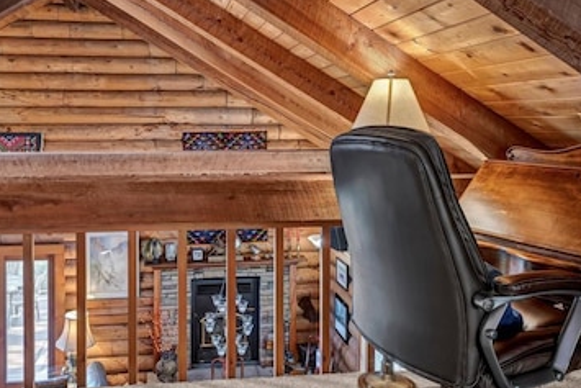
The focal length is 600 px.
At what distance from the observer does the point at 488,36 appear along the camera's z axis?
2.26 metres

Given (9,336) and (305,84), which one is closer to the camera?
(305,84)

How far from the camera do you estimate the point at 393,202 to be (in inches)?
54.4

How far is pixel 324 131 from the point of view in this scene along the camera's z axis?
564 cm

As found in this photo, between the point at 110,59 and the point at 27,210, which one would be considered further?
the point at 110,59

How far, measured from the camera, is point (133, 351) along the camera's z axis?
6.92 ft

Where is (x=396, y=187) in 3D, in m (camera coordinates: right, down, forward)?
(0.23, -0.02, 1.35)

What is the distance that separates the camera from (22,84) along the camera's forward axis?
5.79 m

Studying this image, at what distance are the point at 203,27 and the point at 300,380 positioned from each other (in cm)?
203

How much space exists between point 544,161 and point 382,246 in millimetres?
1096

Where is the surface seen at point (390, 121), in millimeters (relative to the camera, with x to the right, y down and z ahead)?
(405, -301, 2522)

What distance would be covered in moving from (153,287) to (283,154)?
14.0 ft

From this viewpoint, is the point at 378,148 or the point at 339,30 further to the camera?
the point at 339,30

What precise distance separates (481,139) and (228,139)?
3806 mm

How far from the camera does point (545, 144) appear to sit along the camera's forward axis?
122 inches

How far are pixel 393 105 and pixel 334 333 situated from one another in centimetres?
517

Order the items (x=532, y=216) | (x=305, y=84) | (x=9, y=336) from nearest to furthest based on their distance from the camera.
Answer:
(x=532, y=216)
(x=305, y=84)
(x=9, y=336)

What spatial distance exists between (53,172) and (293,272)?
4901mm

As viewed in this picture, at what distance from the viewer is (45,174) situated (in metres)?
2.22

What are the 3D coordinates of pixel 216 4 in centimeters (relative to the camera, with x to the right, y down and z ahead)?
(-42, -109, 337)

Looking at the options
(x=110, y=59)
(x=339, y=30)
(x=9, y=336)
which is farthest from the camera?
(x=9, y=336)

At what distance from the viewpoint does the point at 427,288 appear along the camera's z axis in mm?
1410

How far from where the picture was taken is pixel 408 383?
224cm
